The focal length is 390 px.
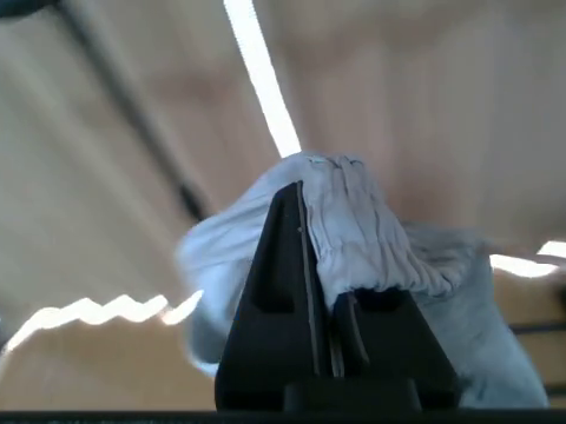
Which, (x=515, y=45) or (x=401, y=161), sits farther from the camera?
(x=401, y=161)

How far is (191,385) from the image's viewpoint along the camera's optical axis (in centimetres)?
124.9

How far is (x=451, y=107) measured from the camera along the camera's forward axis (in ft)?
2.50

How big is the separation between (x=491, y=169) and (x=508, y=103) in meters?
0.17

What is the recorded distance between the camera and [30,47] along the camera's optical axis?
0.76 metres

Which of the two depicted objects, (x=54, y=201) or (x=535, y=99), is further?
(x=54, y=201)

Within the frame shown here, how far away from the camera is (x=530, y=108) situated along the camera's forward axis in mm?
743

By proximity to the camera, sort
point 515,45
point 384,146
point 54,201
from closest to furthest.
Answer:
1. point 515,45
2. point 384,146
3. point 54,201

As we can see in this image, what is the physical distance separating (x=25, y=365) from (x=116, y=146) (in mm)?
1167

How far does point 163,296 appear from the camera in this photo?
4.718 ft

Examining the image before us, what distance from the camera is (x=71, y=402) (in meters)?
1.33

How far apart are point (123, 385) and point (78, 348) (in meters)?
0.30

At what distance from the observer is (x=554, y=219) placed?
94.4 cm

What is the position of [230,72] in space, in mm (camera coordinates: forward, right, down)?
(754, -105, -277)

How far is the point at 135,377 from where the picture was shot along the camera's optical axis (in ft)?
4.38

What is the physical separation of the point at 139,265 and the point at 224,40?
86.3cm

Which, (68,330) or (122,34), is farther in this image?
(68,330)

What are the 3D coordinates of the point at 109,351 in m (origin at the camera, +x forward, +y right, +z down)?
(1.433, -0.660, 0.530)

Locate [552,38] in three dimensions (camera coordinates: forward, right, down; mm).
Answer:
(646, 459, -296)

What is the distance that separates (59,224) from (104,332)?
0.54m

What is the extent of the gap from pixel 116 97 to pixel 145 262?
0.63 meters

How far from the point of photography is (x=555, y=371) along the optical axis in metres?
0.97

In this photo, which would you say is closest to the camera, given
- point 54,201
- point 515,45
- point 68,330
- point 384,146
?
point 515,45
